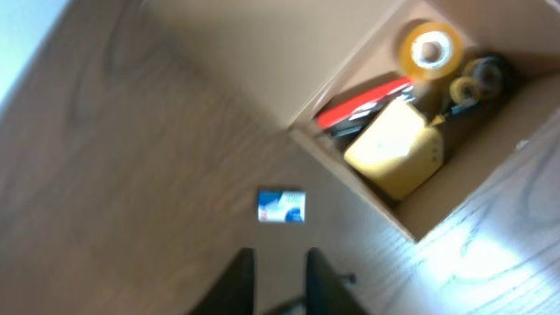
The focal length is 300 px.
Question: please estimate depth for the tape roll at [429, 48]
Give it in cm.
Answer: 30.1 centimeters

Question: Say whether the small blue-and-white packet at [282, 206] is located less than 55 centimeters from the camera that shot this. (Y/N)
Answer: Y

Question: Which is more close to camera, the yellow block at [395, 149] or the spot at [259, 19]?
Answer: the spot at [259, 19]

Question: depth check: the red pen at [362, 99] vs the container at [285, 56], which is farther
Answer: the red pen

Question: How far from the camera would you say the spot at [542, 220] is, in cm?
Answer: 30.6 centimeters

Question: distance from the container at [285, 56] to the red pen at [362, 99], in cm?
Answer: 10.9 centimeters

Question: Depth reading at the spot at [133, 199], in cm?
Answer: 38.0 centimeters

